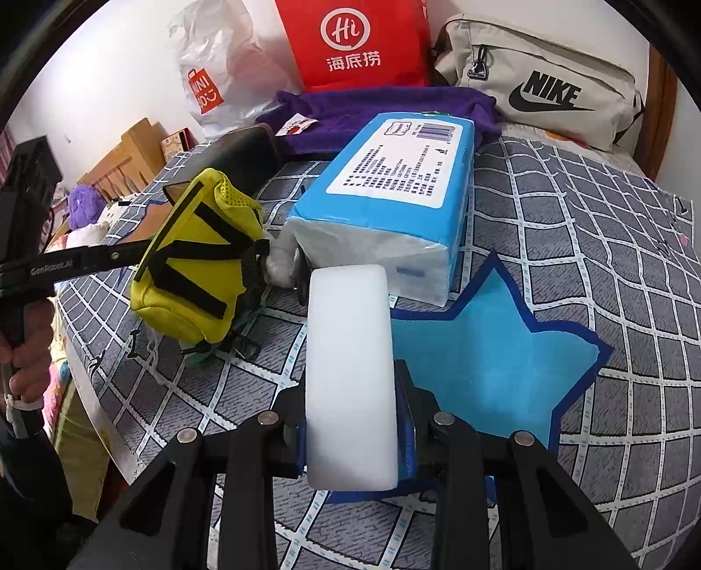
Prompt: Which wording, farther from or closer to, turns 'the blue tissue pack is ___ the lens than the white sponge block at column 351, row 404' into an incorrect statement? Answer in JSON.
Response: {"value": "closer to"}

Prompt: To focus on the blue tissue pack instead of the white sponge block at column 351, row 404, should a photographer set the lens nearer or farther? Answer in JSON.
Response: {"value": "farther"}

